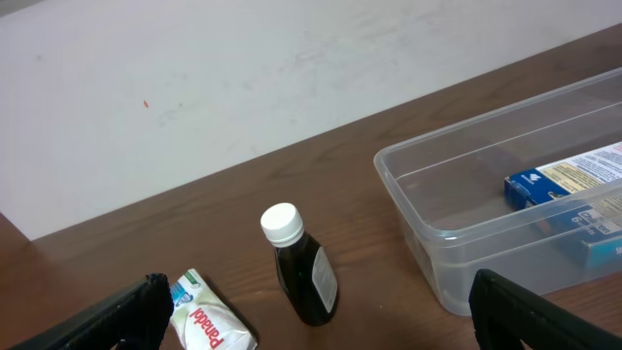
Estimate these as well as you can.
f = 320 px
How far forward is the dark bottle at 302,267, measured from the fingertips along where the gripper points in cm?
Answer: about 12.0 cm
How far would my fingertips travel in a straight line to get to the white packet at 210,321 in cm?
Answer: about 22.6 cm
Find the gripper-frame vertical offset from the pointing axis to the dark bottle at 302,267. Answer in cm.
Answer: down: 10.2 cm
